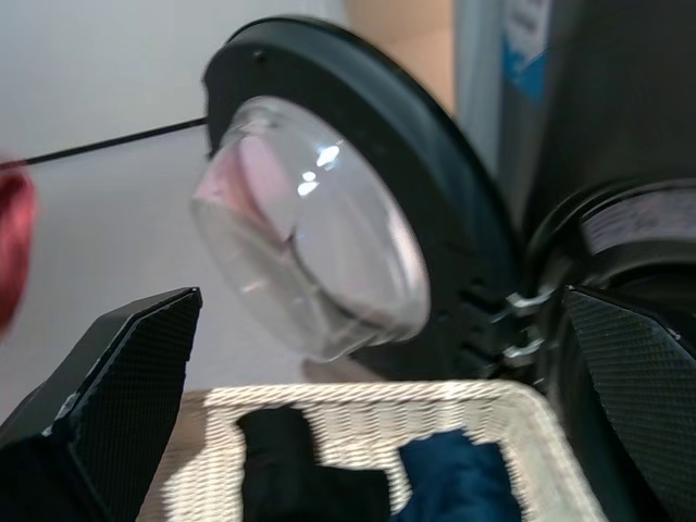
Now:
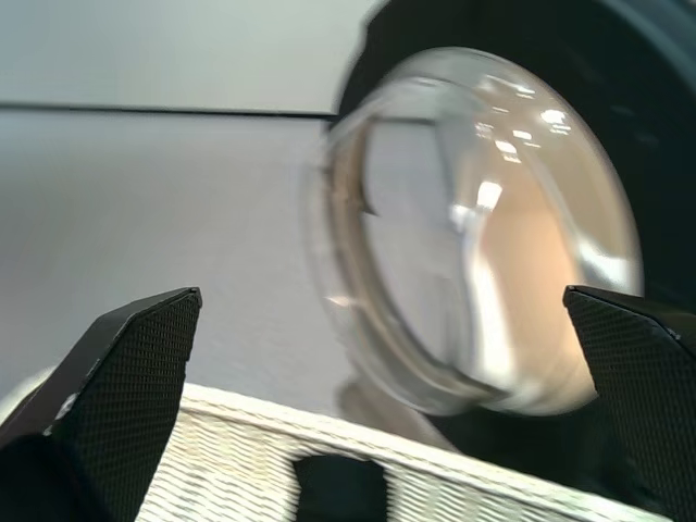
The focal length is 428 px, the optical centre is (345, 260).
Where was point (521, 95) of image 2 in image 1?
[312, 127]
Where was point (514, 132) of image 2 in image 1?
[317, 152]
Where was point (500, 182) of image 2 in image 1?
[317, 190]
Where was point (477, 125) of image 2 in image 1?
[295, 151]
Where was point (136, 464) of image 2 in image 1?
on the gripper
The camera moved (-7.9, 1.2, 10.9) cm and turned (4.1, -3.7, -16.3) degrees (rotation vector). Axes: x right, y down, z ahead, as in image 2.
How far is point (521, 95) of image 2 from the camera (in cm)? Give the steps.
Match in image 1: (312, 127)
Lens distortion: small
With the camera's turn undone = (312, 127) rotated by (-4.1, 3.7, 16.3) degrees = (373, 160)
Shift in x = 373 − 521 = -148 px
Pixels from centre = 373 − 345 = 28 px
Depth = (focal length × move right − pixels from centre × move ahead) ÷ shift = (428 × (-7.9) − 28 × 10.9) ÷ (-148) = (-3381.2 − 305.2) ÷ (-148) = -3686.4 ÷ (-148) = 24.9 cm
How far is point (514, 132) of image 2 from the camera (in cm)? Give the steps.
Match in image 1: (317, 152)
Lens distortion: small
With the camera's turn undone = (317, 152) rotated by (-4.1, 3.7, 16.3) degrees = (371, 184)
Shift in x = 371 − 514 = -143 px
Pixels from centre = 371 − 345 = 26 px
Depth = (focal length × move right − pixels from centre × move ahead) ÷ shift = (428 × (-7.9) − 26 × 10.9) ÷ (-143) = (-3381.2 − 283.4) ÷ (-143) = -3664.6 ÷ (-143) = 25.6 cm
